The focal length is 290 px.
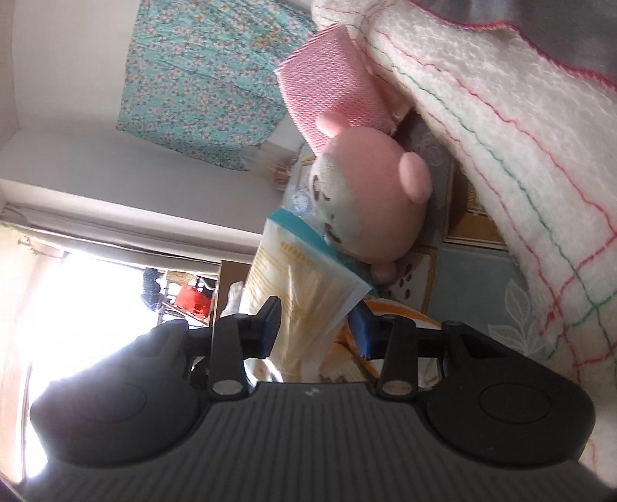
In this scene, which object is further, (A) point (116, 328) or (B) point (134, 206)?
(A) point (116, 328)

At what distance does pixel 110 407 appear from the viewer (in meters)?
0.041

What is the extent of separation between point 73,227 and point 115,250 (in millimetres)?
401

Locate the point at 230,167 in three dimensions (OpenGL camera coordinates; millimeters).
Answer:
(-632, 538, -2075)

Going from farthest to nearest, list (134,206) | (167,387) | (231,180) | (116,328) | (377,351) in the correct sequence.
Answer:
(116,328) → (231,180) → (134,206) → (377,351) → (167,387)

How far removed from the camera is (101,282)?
8.450 feet

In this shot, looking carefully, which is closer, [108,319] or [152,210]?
[152,210]

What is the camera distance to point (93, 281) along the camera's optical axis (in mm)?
2523

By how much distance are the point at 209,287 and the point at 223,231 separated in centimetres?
63.0

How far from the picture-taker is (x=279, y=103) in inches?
67.25

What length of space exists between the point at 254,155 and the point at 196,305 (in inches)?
53.38

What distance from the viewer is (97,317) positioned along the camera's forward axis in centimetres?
236.2

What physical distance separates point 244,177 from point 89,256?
133.6 cm

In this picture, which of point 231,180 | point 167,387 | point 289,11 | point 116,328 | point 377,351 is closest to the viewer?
point 167,387

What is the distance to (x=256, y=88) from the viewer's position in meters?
1.614

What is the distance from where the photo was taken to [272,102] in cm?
170.1

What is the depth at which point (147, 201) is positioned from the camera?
1634 mm

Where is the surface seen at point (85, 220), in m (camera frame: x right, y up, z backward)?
(-1.647, 0.132, -1.593)

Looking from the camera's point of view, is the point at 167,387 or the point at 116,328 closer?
the point at 167,387

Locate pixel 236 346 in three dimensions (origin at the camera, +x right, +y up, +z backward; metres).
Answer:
(-0.022, -0.030, -0.074)

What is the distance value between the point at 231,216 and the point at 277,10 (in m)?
1.316

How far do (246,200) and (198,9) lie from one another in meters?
1.335

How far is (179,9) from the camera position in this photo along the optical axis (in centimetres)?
114.0
